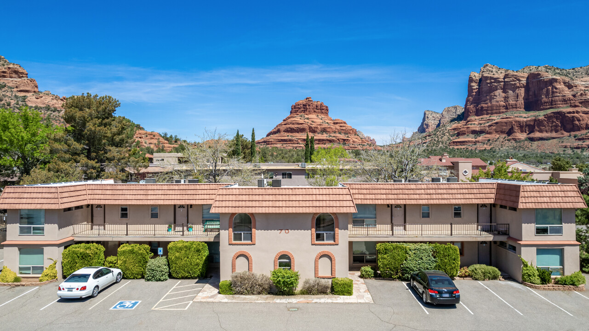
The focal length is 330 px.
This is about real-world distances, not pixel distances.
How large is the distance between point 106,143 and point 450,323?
39117 mm

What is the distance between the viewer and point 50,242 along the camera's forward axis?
64.7ft

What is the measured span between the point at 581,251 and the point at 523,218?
7.40 metres

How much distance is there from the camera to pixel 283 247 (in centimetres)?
1869

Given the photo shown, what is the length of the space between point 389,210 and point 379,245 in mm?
3075

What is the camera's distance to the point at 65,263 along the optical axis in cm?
1989

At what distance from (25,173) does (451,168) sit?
214 feet

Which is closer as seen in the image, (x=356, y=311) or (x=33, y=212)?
(x=356, y=311)

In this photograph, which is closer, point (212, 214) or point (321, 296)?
point (321, 296)

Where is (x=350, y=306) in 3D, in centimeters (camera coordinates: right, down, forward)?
(280, 709, 1675)

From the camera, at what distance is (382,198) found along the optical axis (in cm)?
2114

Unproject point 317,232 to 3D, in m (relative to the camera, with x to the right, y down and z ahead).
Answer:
(1.32, 3.76, 18.73)

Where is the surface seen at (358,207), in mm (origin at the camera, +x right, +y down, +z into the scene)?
(4242, 2773, 21953)

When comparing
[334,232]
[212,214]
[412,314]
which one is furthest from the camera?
[212,214]

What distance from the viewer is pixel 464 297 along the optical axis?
1772cm

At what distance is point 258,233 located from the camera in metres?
18.8

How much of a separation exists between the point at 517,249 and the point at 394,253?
7.35 metres

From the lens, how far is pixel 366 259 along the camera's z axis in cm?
2238

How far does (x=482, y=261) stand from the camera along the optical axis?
72.5 feet

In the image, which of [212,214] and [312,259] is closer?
[312,259]

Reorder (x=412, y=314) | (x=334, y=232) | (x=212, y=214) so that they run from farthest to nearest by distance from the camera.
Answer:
1. (x=212, y=214)
2. (x=334, y=232)
3. (x=412, y=314)

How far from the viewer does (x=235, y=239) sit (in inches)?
742

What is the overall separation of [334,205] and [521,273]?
11.8 m
